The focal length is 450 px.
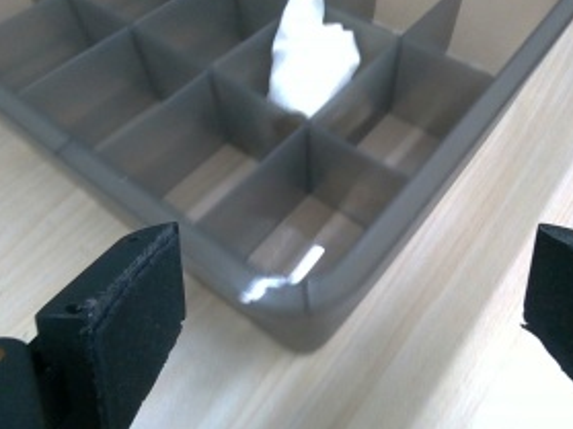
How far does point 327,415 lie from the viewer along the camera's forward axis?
0.562ft

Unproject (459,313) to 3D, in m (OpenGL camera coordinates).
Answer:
(0.076, -0.043, -0.190)

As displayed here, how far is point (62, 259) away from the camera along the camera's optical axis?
21.8 centimetres

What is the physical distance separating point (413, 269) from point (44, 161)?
0.206 metres

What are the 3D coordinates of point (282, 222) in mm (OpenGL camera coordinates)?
(-2, -4, -220)

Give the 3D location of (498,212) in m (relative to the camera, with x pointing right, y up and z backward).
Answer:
(0.107, 0.001, -0.217)

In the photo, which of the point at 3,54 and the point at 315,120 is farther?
the point at 3,54

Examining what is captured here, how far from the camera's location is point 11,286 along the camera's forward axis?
212 mm

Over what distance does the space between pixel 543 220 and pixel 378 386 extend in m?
0.118

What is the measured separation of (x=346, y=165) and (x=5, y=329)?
0.164 metres

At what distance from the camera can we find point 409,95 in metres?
0.238

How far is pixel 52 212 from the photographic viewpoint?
0.767 ft

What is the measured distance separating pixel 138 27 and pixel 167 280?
0.193m

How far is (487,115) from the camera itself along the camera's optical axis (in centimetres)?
14.6

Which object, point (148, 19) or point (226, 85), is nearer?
point (226, 85)

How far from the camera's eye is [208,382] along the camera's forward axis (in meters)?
0.182

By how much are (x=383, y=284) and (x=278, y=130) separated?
0.085m

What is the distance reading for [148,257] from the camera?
8.0 centimetres

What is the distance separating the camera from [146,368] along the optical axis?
7.9 cm

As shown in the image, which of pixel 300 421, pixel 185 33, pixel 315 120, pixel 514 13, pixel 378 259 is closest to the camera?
pixel 378 259

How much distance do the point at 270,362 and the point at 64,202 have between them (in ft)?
0.450

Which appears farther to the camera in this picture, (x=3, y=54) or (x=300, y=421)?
(x=3, y=54)

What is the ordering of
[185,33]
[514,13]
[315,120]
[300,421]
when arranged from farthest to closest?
[185,33] > [514,13] > [315,120] > [300,421]
